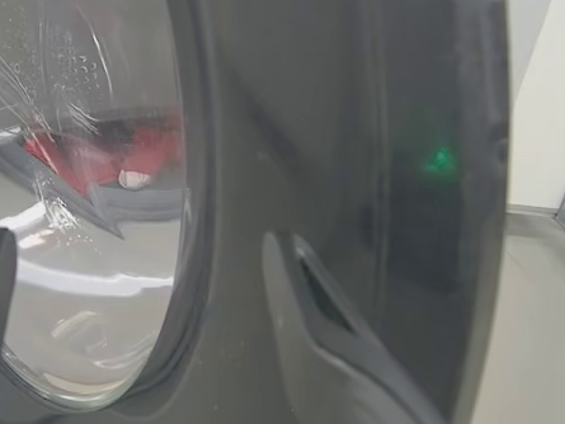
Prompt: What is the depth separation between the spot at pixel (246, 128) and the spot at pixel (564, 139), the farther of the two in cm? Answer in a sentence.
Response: The front-to-back separation from the spot at pixel (246, 128) back to the spot at pixel (564, 139) is 108 cm.

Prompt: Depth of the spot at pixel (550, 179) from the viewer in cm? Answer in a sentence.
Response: The estimated depth of the spot at pixel (550, 179) from the camera is 125 cm.

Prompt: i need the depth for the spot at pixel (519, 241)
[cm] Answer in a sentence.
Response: The camera sees the spot at pixel (519, 241) at a depth of 128 cm.

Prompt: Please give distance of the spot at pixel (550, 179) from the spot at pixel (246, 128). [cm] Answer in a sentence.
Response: Going straight from the spot at pixel (550, 179) to the spot at pixel (246, 128) covers 123 cm.

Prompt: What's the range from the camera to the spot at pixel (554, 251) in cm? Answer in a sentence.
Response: From the look of it, the spot at pixel (554, 251) is 127 cm from the camera.

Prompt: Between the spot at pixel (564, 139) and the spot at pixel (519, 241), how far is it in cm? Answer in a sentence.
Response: The direct distance between the spot at pixel (519, 241) and the spot at pixel (564, 139) works out to 21 cm.

